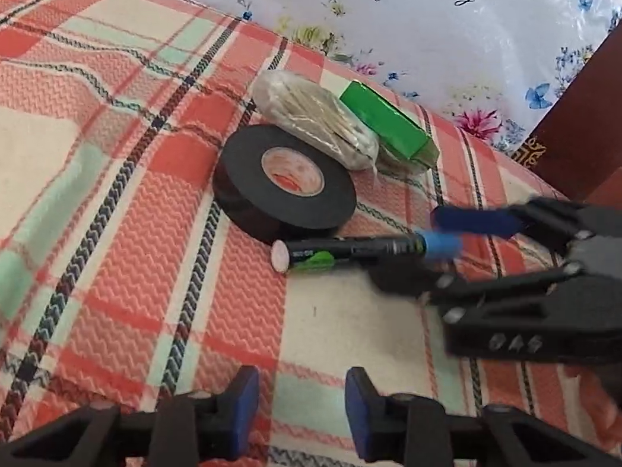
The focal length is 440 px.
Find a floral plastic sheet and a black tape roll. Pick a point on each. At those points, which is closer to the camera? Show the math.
Floral plastic sheet: pixel (457, 0), depth ≈ 35.2 cm
Black tape roll: pixel (279, 188), depth ≈ 21.7 cm
Depths: 21.7 < 35.2
Closer: black tape roll
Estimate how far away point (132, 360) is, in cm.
15.0
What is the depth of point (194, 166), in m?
0.223
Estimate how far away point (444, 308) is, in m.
0.183
